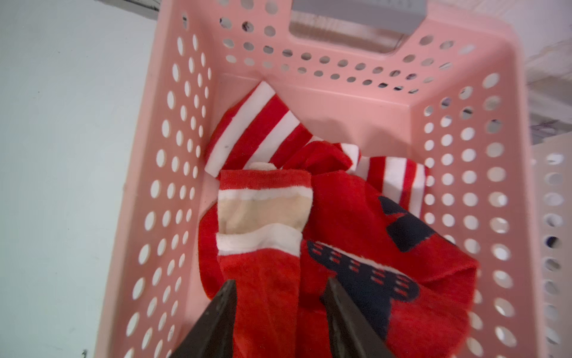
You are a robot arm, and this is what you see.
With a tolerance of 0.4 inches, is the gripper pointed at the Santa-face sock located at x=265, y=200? No
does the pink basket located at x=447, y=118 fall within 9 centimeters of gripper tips No
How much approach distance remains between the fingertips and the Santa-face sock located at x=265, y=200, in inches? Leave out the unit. 1.8
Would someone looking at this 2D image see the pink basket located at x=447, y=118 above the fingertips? Yes
